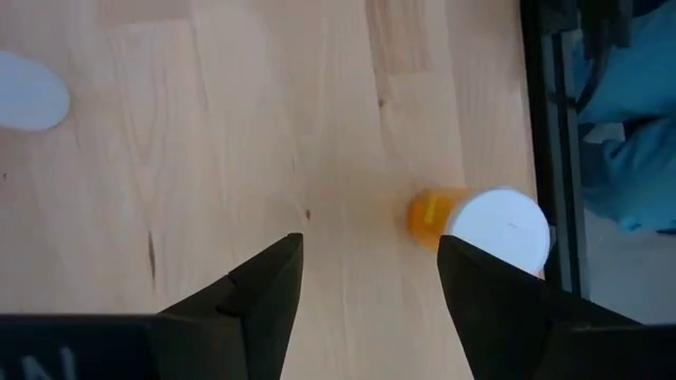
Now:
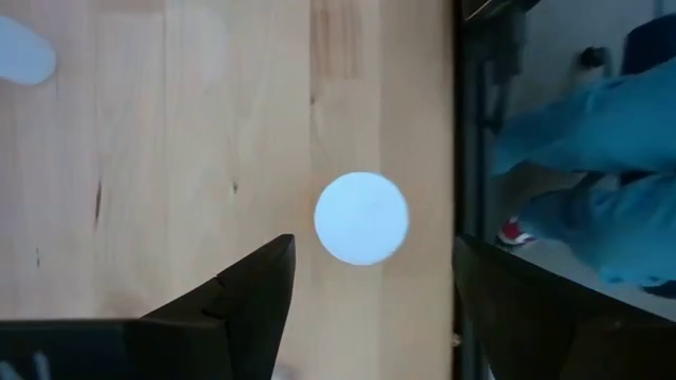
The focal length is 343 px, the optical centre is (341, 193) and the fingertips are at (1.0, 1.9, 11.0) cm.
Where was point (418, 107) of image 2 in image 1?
[495, 93]
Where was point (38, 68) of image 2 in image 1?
[48, 108]
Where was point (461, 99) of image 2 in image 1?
[537, 78]
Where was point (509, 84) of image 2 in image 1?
[600, 59]
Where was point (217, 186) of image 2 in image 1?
[286, 218]
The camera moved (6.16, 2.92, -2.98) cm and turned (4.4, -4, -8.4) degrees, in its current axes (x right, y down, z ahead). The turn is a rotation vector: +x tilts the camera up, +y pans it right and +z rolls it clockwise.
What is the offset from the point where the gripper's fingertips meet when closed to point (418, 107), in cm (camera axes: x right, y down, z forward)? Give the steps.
Match in image 1: (495, 93)
Lens distortion: small
With the camera's turn undone = (495, 93) rotated by (-4.4, 4, 8.4) degrees = (533, 143)
Disparity in x = 533 − 418 = 115 px
Pixels from centre = 533 − 341 = 192 px
Depth = (focal length × move right − pixels from centre × move ahead) ÷ disparity = (343 × 6.16 − 192 × (-2.98)) ÷ 115 = (2112.88 − (-572.16)) ÷ 115 = 2685.04 ÷ 115 = 23.3 cm
Right of the camera = (x − centre x) × depth ÷ focal length = (418 − 341) × 23.3 ÷ 343 = 5.2 cm
Down from the camera = (y − centre y) × depth ÷ focal length = (107 − 193) × 23.3 ÷ 343 = -5.8 cm
From the fingertips = (right, down, depth) − fingertips = (5.2, -5.8, 23.3) − (1.0, 1.9, 11.0) = (4.2, -7.7, 12.3) cm
Is that point where the fingertips would close? no
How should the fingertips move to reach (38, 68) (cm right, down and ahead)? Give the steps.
Match in image 1: (48, 108)
Lens distortion: small
With the camera's turn undone = (48, 108) rotated by (-4.4, 4, 8.4) degrees = (104, 102)
Disparity in x = 104 − 38 = 66 px
Pixels from centre = 104 − 341 = -237 px
Depth = (focal length × move right − pixels from centre × move ahead) ÷ disparity = (343 × 6.16 − (-237) × (-2.98)) ÷ 66 = (2112.88 − 706.26) ÷ 66 = 1406.62 ÷ 66 = 21.3 cm
Right of the camera ≈ -19.0 cm
Down from the camera ≈ -7.9 cm
From the fingertips = (right, down, depth) − fingertips = (-19.0, -7.9, 21.3) − (1.0, 1.9, 11.0) = (-20.0, -9.8, 10.3) cm
Is that point where the fingertips would close? no
